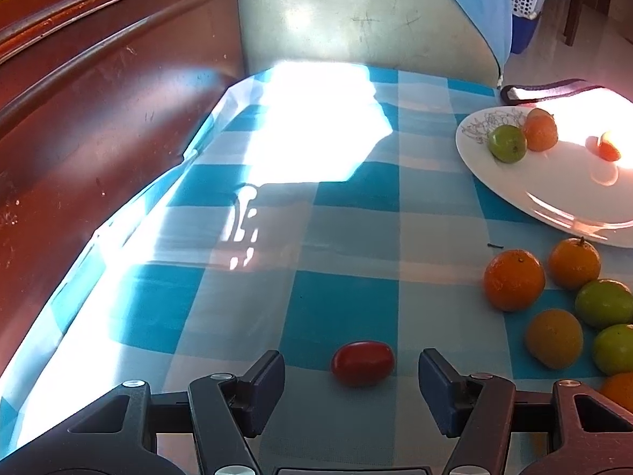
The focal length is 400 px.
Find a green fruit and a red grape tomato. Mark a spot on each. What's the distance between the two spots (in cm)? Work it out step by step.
Green fruit: at (508, 142), depth ≈ 27.6 cm
Red grape tomato: at (362, 362), depth ≈ 16.6 cm
Difference across the image ≈ 17.4 cm
Depth difference = 27.6 - 16.6 = 11.0 cm
Straight-line distance = sqrt(difference across the image^2 + depth difference^2) = sqrt(17.4^2 + 11.0^2) = 20.6 cm
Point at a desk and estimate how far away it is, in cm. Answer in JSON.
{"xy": [267, 267], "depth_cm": 22.0}
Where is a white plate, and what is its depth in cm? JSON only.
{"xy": [594, 208], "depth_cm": 25.6}
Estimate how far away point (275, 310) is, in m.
0.200
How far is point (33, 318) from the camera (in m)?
0.163
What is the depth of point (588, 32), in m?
2.199
